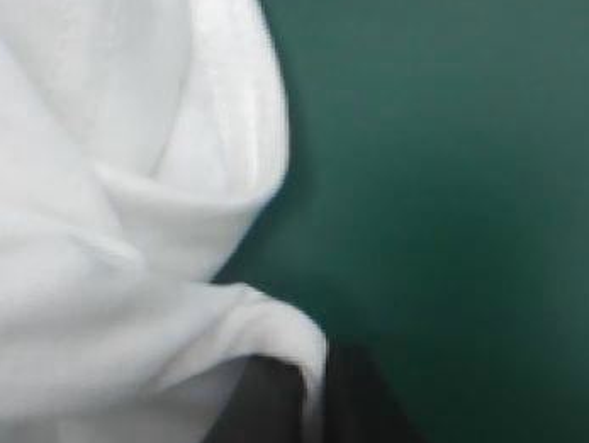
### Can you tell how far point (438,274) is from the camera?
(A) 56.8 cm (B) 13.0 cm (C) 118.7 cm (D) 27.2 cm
(B)

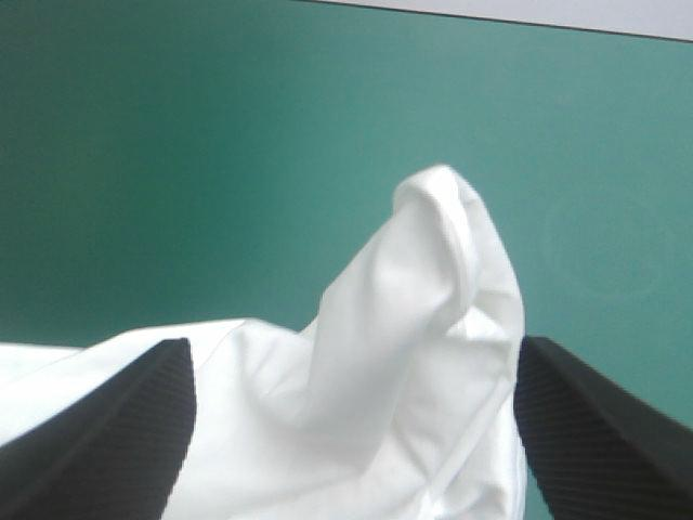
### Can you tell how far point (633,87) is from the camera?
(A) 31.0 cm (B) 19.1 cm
(A)

